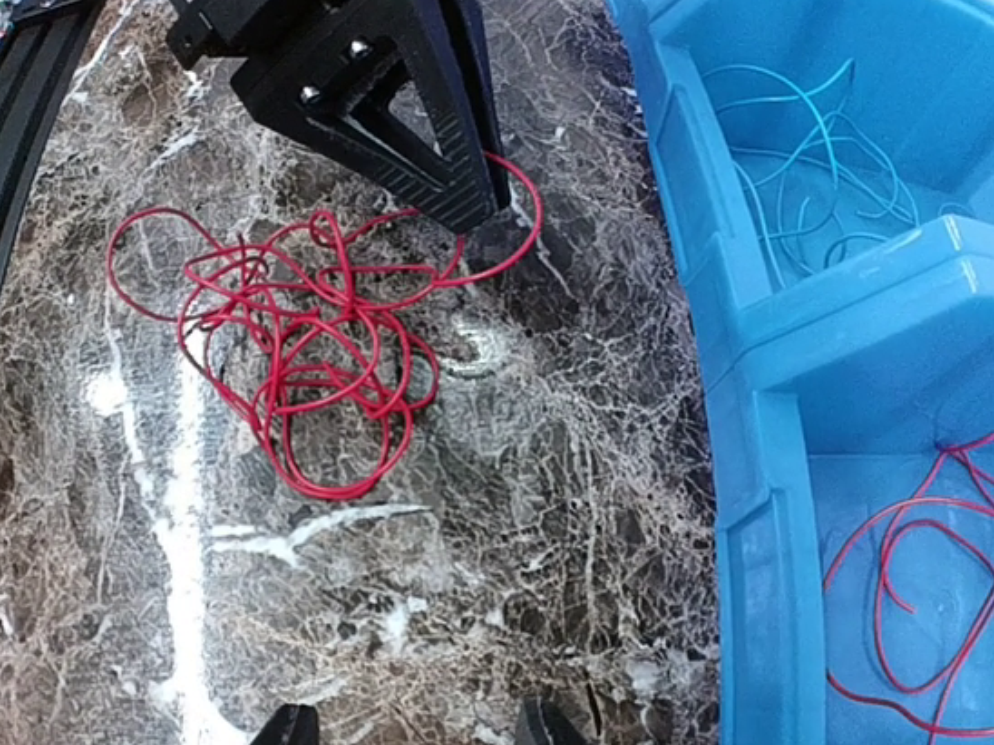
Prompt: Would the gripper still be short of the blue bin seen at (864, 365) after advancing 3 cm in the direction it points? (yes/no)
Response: Yes.

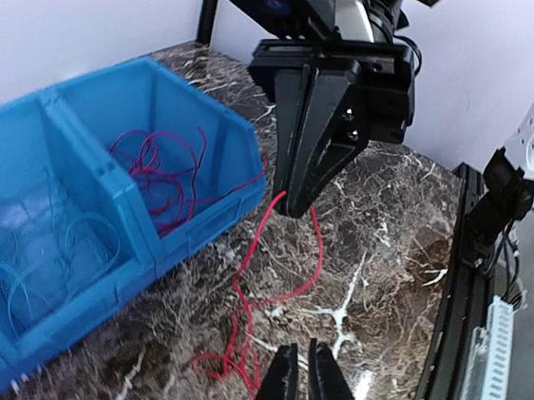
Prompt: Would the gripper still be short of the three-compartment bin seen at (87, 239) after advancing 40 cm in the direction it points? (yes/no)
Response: No.

